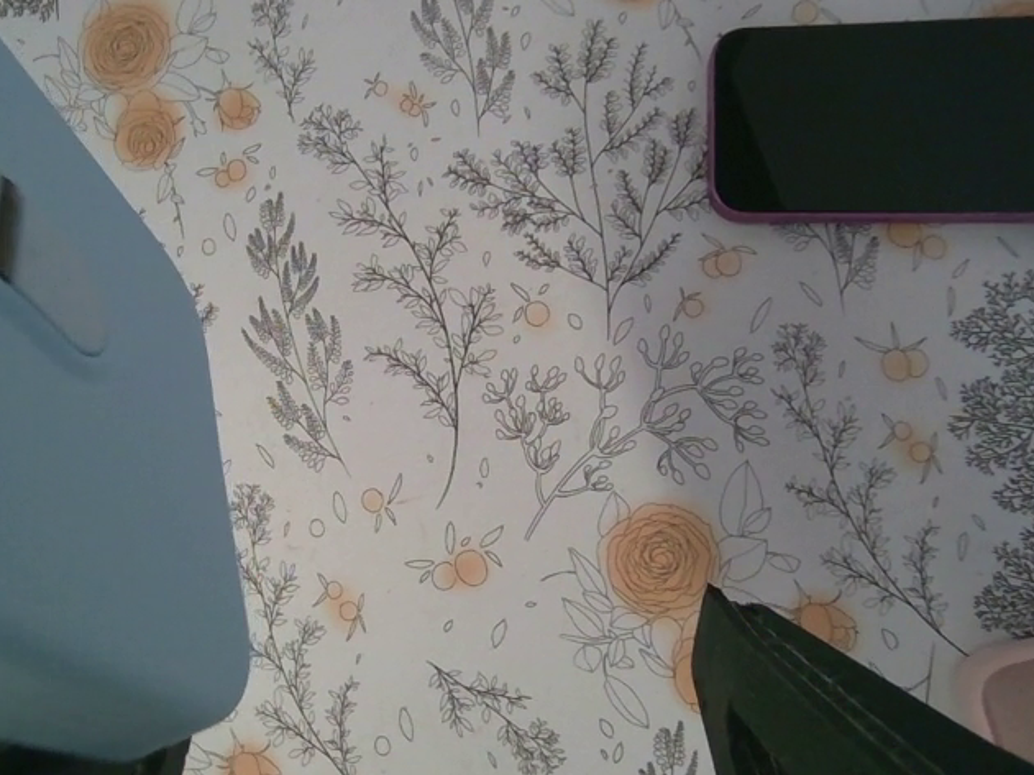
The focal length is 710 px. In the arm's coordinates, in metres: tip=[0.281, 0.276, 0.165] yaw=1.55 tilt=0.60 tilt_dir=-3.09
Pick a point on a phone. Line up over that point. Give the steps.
Phone: at (959, 119)
Spot straight below the gripper: (488, 564)
Offset right in the picture ≈ 0.164 m
Offset up in the picture ≈ 0.148 m
Picture right, in the arm's axes = (cos(yaw), sin(yaw)) = (cos(1.55), sin(1.55)) = (0.021, 1.000)
Picture up, in the arm's axes = (-sin(yaw), cos(yaw)) = (-1.000, 0.021)
Move = offset right · picture right + offset up · picture up = 0.164 · (0.021, 1.000) + 0.148 · (-1.000, 0.021) = (-0.145, 0.167) m
New position = tip + move = (0.281, 0.276) + (-0.145, 0.167) = (0.136, 0.443) m
Distance to move = √((-0.145)² + 0.167²) = 0.221 m
Lined up before the move (within 0.02 m)? 0.221 ≥ 0.02, so no
